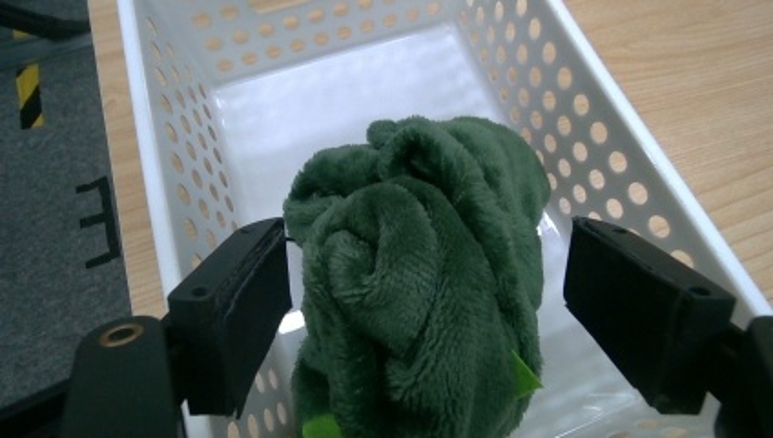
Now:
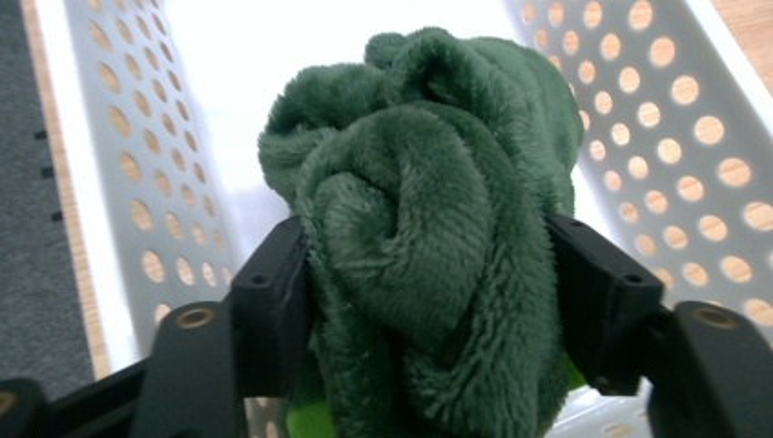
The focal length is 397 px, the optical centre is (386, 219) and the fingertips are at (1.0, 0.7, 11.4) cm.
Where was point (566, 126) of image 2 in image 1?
[531, 187]
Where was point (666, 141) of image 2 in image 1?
[611, 200]
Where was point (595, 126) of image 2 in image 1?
[560, 186]
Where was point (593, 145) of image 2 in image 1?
[561, 201]
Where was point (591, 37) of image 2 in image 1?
[550, 117]
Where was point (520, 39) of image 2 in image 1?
[498, 114]
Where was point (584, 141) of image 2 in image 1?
[551, 198]
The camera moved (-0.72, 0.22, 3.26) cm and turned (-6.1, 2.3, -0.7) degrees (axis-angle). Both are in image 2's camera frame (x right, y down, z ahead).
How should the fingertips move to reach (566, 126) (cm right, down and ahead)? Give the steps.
In image 1: (531, 187)
Lens distortion: small
Without the rotation = (531, 187) rotated by (6.1, -2.3, 0.7) degrees = (516, 146)
Parallax in x = 516 − 566 = -50 px
Pixels from centre = 516 − 386 = 130 px
Depth = (focal length × move right − pixels from centre × move ahead) / parallax = (397 × (-0.72) − 130 × 3.26) / (-50) = (-285.84 − 423.8) / (-50) = -709.64 / (-50) = 14.2 cm
Right of the camera = (x − centre x) × depth / focal length = (566 − 386) × 14.2 / 397 = 6.4 cm
Down from the camera = (y − centre y) × depth / focal length = (126 − 219) × 14.2 / 397 = -3.3 cm
From the fingertips = (right, down, depth) − fingertips = (6.4, -3.3, 14.2) − (1.0, 0.7, 11.4) = (5.4, -4.0, 2.8) cm
Would closing now pinch that exact spot? no
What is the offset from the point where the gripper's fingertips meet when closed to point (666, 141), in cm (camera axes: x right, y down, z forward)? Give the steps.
In image 1: (611, 200)
Lens distortion: small
Without the rotation = (611, 200) rotated by (6.1, -2.3, 0.7) degrees = (593, 161)
Parallax in x = 593 − 666 = -73 px
Pixels from centre = 593 − 386 = 207 px
Depth = (focal length × move right − pixels from centre × move ahead) / parallax = (397 × (-0.72) − 207 × 3.26) / (-73) = (-285.84 − 674.82) / (-73) = -960.66 / (-73) = 13.2 cm
Right of the camera = (x − centre x) × depth / focal length = (666 − 386) × 13.2 / 397 = 9.3 cm
Down from the camera = (y − centre y) × depth / focal length = (141 − 219) × 13.2 / 397 = -2.6 cm
From the fingertips = (right, down, depth) − fingertips = (9.3, -2.6, 13.2) − (1.0, 0.7, 11.4) = (8.3, -3.3, 1.8) cm
Would closing now pinch that exact spot? no
